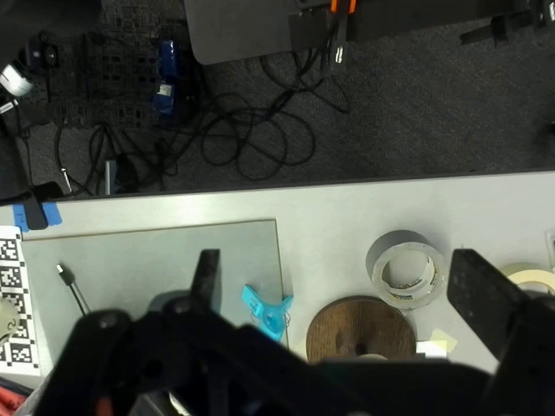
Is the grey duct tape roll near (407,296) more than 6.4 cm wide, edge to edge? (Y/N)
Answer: Y
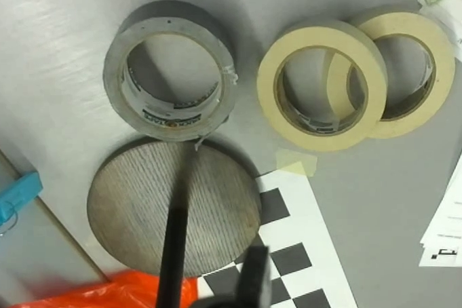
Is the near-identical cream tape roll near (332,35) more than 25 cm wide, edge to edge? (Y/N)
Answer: N
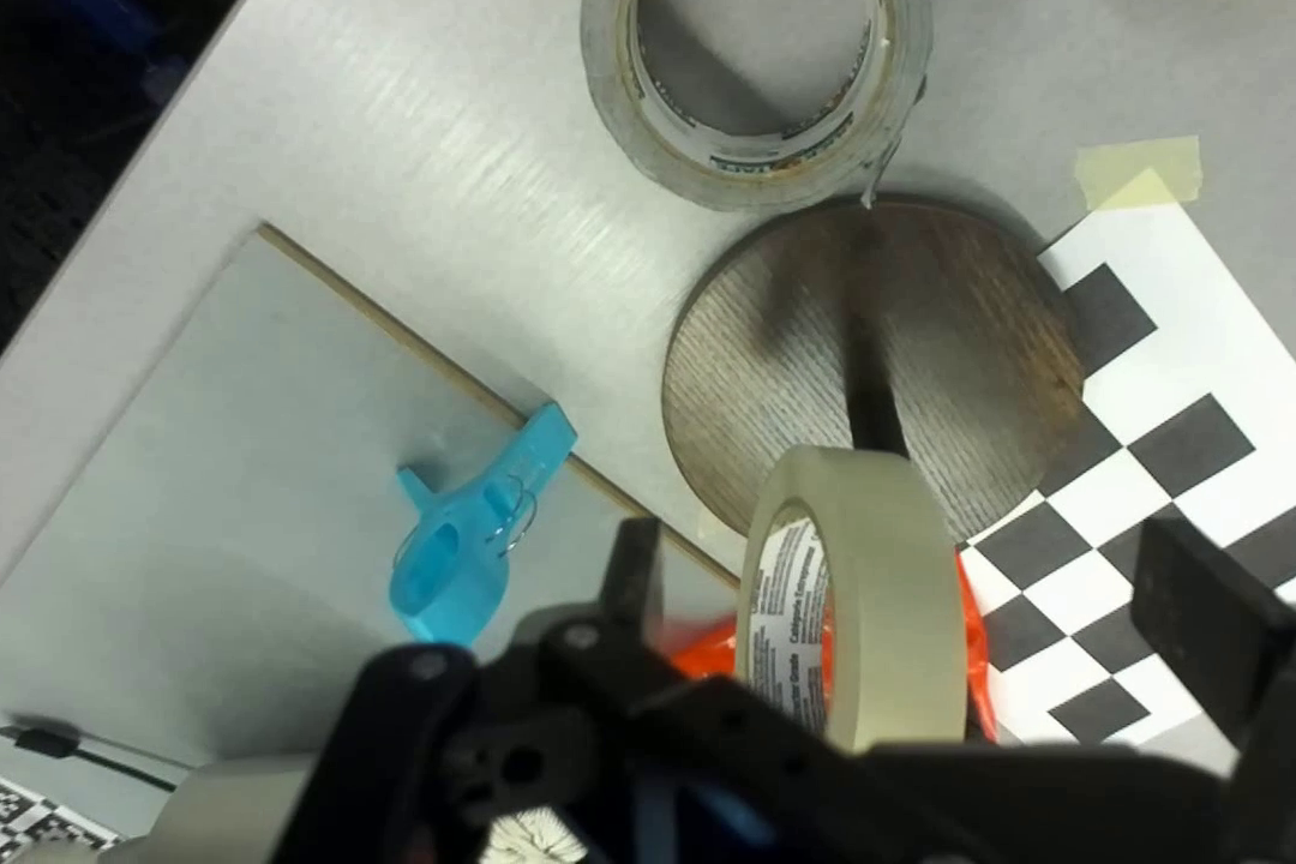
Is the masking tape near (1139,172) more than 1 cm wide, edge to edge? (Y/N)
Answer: Y
